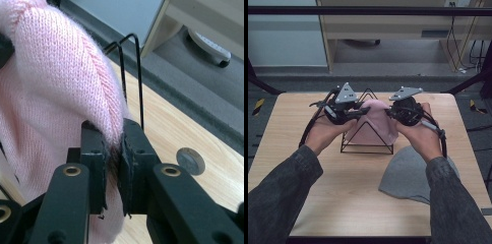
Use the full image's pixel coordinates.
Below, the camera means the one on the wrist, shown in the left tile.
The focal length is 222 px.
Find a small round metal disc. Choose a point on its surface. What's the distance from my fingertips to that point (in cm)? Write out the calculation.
Where the fingertips would meet: at (107, 134), depth ≈ 11.2 cm
Small round metal disc: at (189, 162), depth ≈ 35.5 cm
Ahead = object depth − fingertip depth = 35.5 − 11.2 = 24.3 cm
Right of the fingertips ≈ 15.2 cm
Down from the fingertips ≈ 5.9 cm
Distance = √(ahead² + right² + down²) = √(24.3² + 15.2² + 5.9²) = 29.3 cm
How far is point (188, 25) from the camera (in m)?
1.211
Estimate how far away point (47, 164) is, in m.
0.138
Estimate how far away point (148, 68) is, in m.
1.443
